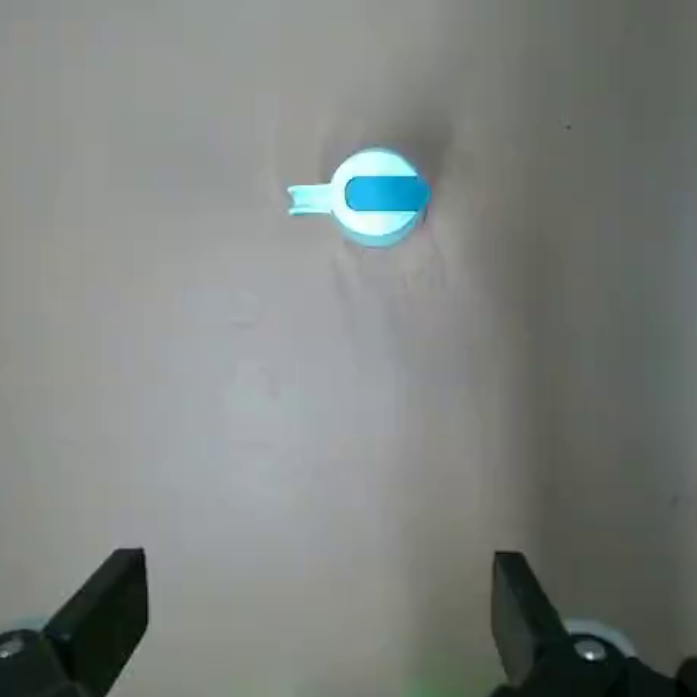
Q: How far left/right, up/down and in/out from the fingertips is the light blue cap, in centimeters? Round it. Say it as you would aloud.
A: Two centimetres right, thirteen centimetres up and twenty-five centimetres forward.
